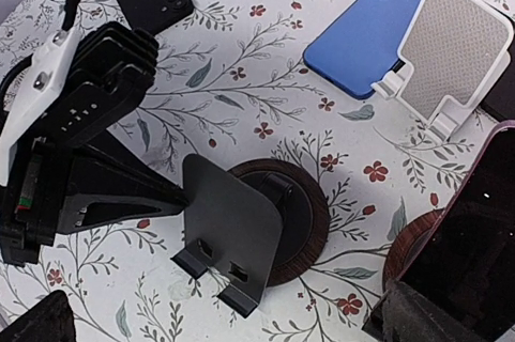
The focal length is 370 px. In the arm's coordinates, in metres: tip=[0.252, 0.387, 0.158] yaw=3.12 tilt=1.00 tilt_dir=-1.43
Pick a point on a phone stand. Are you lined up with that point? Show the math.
Phone stand: at (257, 218)
Going straight down, the gripper lands at: (284, 315)
Offset right in the picture ≈ -0.003 m
Offset up in the picture ≈ 0.049 m
Picture right, in the arm's axes = (cos(yaw), sin(yaw)) = (cos(3.12), sin(3.12)) = (-1.000, 0.022)
Picture up, in the arm's axes = (-sin(yaw), cos(yaw)) = (-0.022, -1.000)
Move = offset right × picture right + offset up × picture up = -0.003 × (-1.000, 0.022) + 0.049 × (-0.022, -1.000) = (0.002, -0.049) m
New position = tip + move = (0.252, 0.387) + (0.002, -0.049) = (0.254, 0.338) m
Length of the move = √(0.002² + (-0.049)²) = 0.049 m
Lined up (within 0.02 m)? 0.049 ≥ 0.02, so no
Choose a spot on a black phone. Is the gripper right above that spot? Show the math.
Black phone: at (152, 0)
Going straight down, the gripper lands at: (284, 315)
Offset right in the picture ≈ -0.116 m
Offset up in the picture ≈ 0.322 m
Picture right, in the arm's axes = (cos(yaw), sin(yaw)) = (cos(3.12), sin(3.12)) = (-1.000, 0.022)
Picture up, in the arm's axes = (-sin(yaw), cos(yaw)) = (-0.022, -1.000)
Move = offset right × picture right + offset up × picture up = -0.116 × (-1.000, 0.022) + 0.322 × (-0.022, -1.000) = (0.109, -0.325) m
New position = tip + move = (0.252, 0.387) + (0.109, -0.325) = (0.361, 0.062) m
Length of the move = √(0.109² + (-0.325)²) = 0.343 m
Lined up (within 0.02 m)? 0.343 ≥ 0.02, so no
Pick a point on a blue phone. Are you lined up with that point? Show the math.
Blue phone: at (352, 53)
Going straight down, the gripper lands at: (284, 315)
Offset right in the picture ≈ 0.078 m
Offset up in the picture ≈ 0.198 m
Picture right, in the arm's axes = (cos(yaw), sin(yaw)) = (cos(3.12), sin(3.12)) = (-1.000, 0.022)
Picture up, in the arm's axes = (-sin(yaw), cos(yaw)) = (-0.022, -1.000)
Move = offset right × picture right + offset up × picture up = 0.078 × (-1.000, 0.022) + 0.198 × (-0.022, -1.000) = (-0.082, -0.196) m
New position = tip + move = (0.252, 0.387) + (-0.082, -0.196) = (0.170, 0.191) m
Length of the move = √((-0.082)² + (-0.196)²) = 0.212 m
Lined up (within 0.02 m)? 0.212 ≥ 0.02, so no
